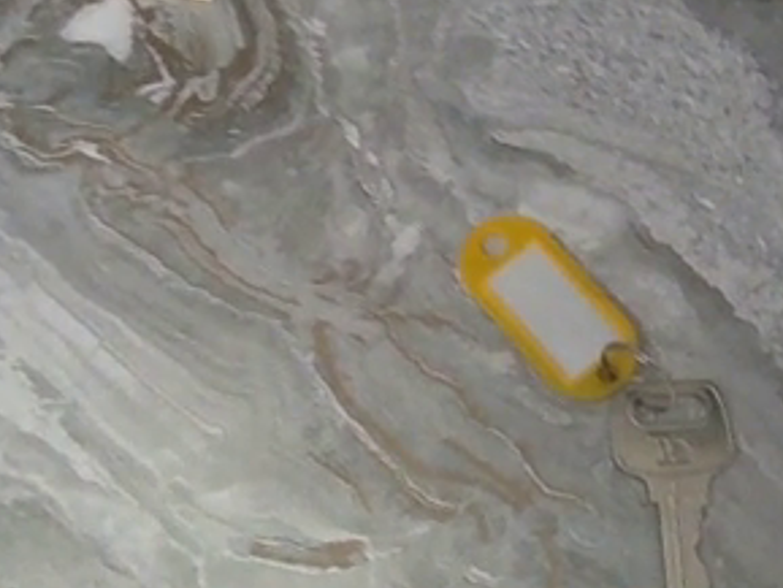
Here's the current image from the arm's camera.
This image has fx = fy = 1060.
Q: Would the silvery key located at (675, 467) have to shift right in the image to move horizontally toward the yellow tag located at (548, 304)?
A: No
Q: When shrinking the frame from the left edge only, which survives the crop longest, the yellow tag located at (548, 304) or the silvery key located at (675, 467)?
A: The silvery key
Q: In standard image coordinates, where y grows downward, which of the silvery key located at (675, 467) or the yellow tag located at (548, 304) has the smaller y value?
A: The yellow tag
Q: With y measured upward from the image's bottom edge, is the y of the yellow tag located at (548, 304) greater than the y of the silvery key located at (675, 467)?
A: Yes
